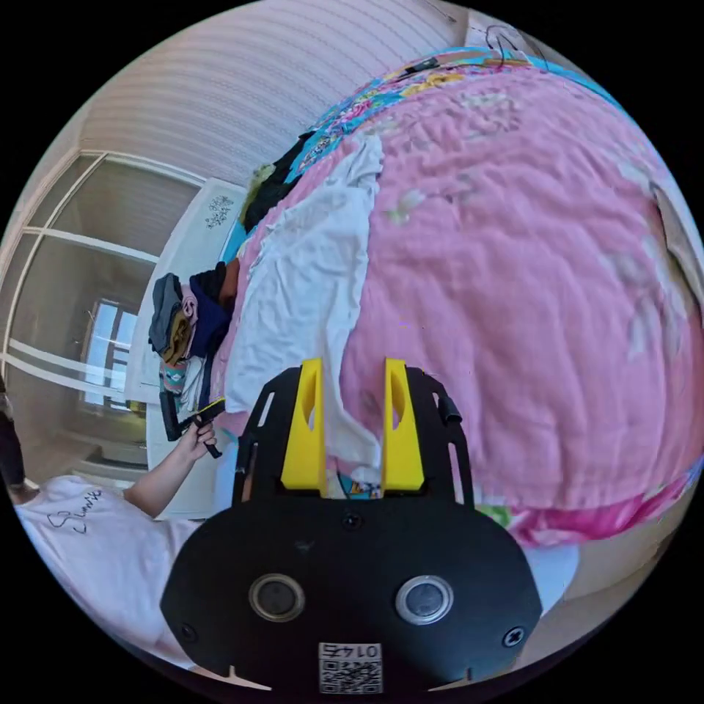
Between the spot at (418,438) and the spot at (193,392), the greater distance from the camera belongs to the spot at (193,392).
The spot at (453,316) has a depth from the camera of 135 millimetres.
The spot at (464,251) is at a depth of 130 millimetres.
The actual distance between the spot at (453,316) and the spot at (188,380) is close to 892 millimetres.
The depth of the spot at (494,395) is 108 millimetres.
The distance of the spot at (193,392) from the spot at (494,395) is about 951 millimetres.
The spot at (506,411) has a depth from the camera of 101 millimetres.
